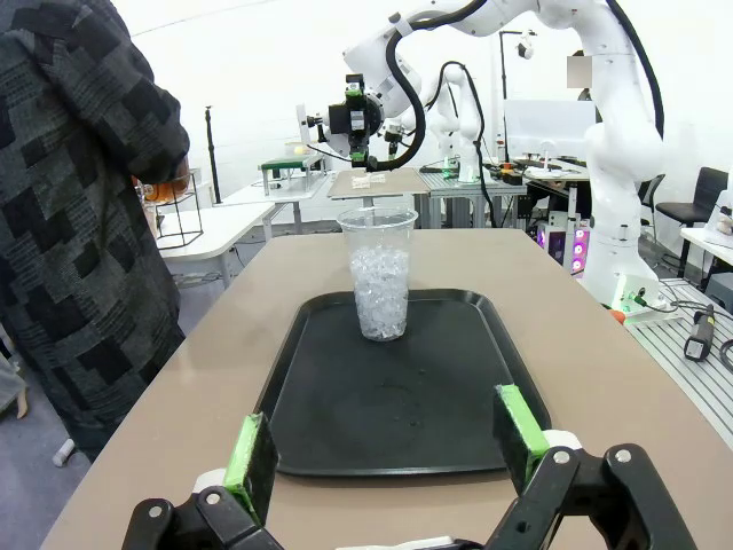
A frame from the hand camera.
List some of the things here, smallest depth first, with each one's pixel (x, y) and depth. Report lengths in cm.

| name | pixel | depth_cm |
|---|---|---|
| black tray | [337, 401] | 39.7 |
| clear plastic cup | [378, 238] | 42.8 |
| black office chair | [710, 182] | 201.8 |
| computer monitor | [552, 128] | 216.6 |
| green board | [294, 162] | 230.3 |

